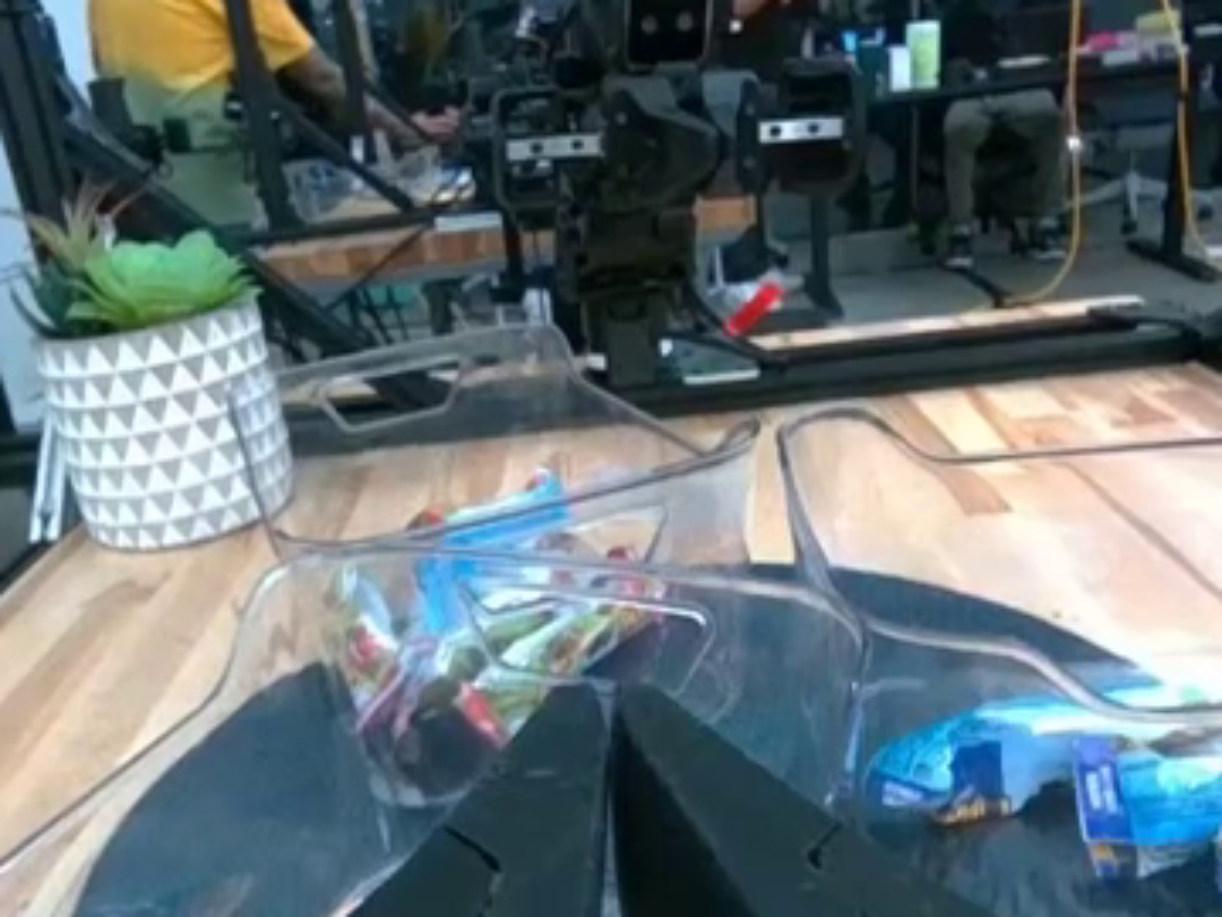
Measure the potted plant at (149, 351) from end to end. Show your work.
True size: about 17.1 cm
Edge pixels: (124, 241), (193, 542)
Size in pixels = sqrt((193 - 124)^2 + (542 - 241)^2) = 309 px
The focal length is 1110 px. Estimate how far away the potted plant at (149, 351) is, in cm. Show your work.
Depth = focal length * true size / size in pixels = 1110 * 17.1 / 309 = 61.4 cm
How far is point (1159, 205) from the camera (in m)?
4.17
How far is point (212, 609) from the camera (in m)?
0.56
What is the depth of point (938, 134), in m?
4.04
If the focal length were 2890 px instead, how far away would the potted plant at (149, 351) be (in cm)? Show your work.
Depth = focal length * true size / size in pixels = 2890 * 17.1 / 309 = 159.9 cm
